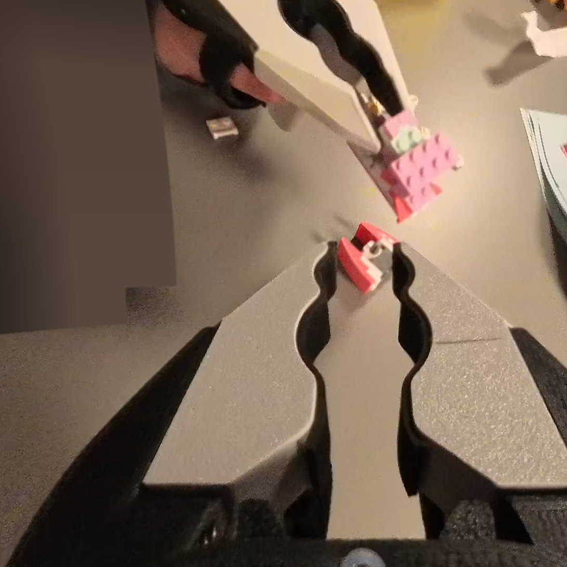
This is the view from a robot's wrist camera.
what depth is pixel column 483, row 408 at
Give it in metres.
0.070 metres

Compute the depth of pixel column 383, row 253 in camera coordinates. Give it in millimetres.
245 millimetres

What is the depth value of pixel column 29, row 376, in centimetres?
22.3 centimetres

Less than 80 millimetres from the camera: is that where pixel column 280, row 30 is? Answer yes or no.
no

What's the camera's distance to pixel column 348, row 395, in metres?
0.225 metres

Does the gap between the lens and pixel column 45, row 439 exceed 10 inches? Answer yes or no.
no

